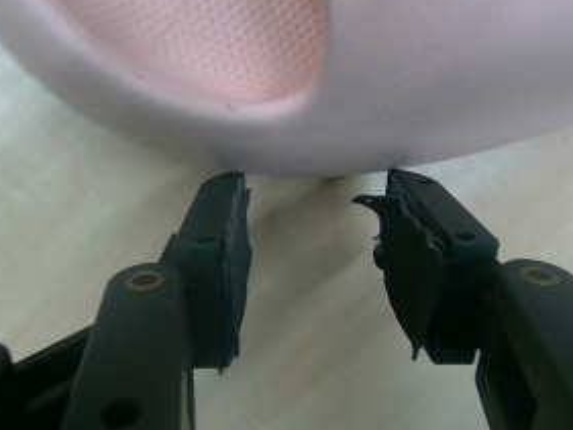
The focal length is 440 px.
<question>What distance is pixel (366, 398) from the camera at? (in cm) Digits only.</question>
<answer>12.8</answer>
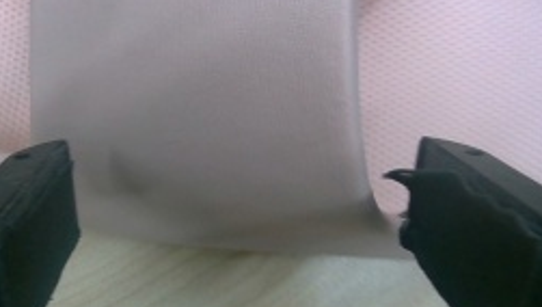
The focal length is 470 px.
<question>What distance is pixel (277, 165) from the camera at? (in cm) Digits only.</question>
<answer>11.2</answer>
